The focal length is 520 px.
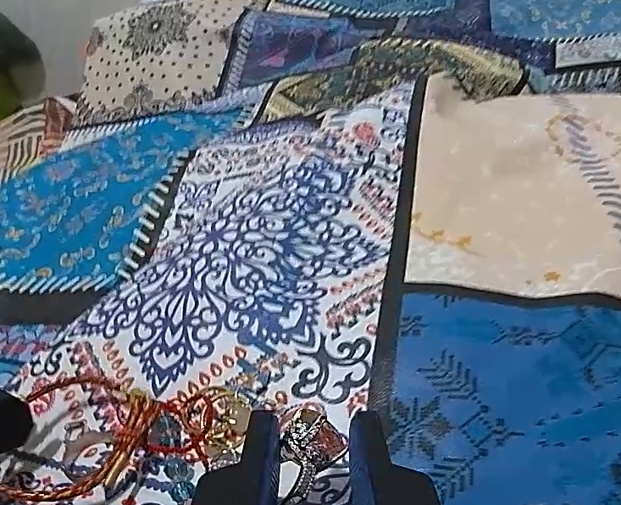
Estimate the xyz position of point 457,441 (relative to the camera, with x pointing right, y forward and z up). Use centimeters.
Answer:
(4.2, 13.5, -5.2)

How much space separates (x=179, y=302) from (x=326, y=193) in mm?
83

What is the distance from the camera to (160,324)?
0.634ft

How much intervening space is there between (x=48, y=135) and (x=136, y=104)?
0.53 m

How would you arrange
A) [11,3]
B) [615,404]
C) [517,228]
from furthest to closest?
[11,3], [517,228], [615,404]

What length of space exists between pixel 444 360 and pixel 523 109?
0.707 feet

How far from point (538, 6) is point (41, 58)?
1637 mm

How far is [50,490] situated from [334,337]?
111mm

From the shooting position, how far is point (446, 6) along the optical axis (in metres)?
0.65

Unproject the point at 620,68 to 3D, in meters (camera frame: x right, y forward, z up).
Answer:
(0.313, 0.442, 0.194)

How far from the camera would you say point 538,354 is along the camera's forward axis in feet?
0.51

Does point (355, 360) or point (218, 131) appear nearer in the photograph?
point (355, 360)

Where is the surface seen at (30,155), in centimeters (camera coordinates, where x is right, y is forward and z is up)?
(-59.1, 99.0, 21.8)

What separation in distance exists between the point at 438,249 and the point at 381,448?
0.12m

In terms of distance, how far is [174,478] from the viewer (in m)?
0.14

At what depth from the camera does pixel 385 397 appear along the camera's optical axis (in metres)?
0.15

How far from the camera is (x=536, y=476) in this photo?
119 mm

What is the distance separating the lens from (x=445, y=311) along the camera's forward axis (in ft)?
0.57

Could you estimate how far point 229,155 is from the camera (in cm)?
35.0

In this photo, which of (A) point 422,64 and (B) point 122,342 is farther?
(A) point 422,64

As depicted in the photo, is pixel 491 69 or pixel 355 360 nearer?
pixel 355 360

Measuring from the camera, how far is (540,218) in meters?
0.22

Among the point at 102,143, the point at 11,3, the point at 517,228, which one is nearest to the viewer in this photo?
the point at 517,228
